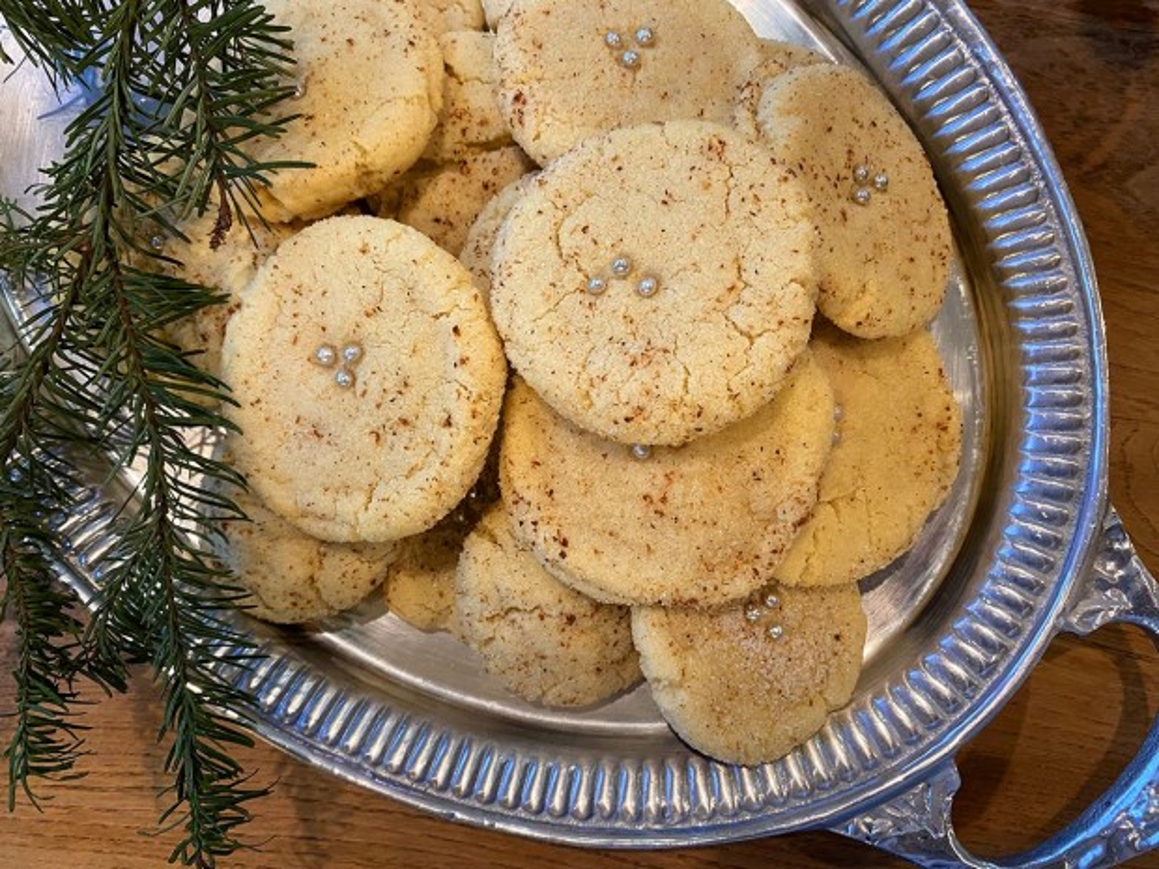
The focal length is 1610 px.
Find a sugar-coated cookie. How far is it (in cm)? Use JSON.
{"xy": [668, 496], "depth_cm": 38.7}
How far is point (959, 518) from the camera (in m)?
0.436
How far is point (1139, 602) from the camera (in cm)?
41.4
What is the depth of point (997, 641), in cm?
41.8
